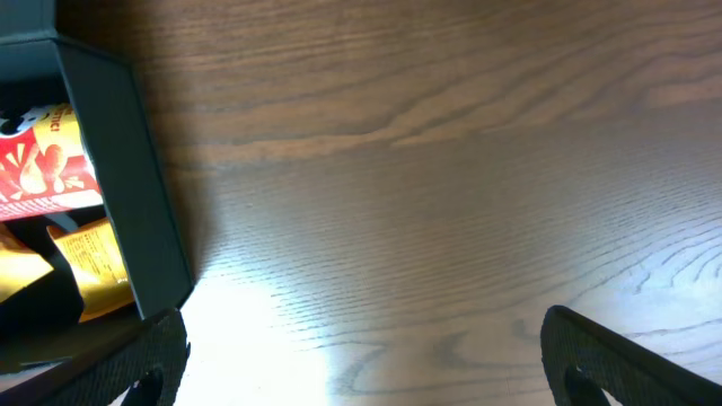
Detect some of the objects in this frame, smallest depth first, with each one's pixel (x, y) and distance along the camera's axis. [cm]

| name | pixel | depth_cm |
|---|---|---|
| black box | [40, 65] | 21.9 |
| yellow snack packet | [94, 256] | 22.7 |

